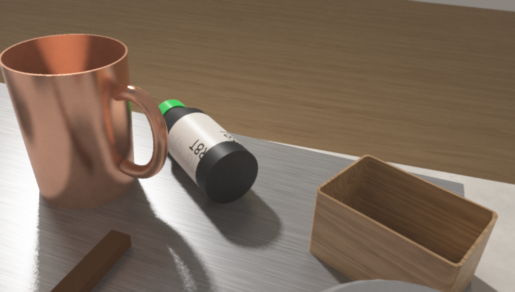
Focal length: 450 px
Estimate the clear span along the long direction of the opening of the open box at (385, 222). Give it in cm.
About 8.5 centimetres

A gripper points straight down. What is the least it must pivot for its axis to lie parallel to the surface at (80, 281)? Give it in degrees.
About 90°

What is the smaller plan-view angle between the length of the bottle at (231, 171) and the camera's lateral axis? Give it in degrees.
About 57°

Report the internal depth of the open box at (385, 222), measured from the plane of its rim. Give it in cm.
About 4.6 centimetres

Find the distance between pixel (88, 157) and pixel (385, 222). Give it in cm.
About 20.6 centimetres

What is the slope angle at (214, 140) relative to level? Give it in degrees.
About 10°

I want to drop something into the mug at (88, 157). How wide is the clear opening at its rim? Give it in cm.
About 7.5 centimetres

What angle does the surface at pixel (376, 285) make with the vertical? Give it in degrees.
About 90°

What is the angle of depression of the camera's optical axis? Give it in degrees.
About 31°

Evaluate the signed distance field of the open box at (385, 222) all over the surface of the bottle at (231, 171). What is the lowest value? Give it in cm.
About 6.3 centimetres

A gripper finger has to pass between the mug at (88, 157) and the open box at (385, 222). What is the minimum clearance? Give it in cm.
About 10.1 centimetres

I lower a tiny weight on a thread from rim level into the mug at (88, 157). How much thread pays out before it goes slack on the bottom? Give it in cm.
About 9.4 centimetres

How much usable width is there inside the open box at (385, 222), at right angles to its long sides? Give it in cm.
About 5.6 centimetres

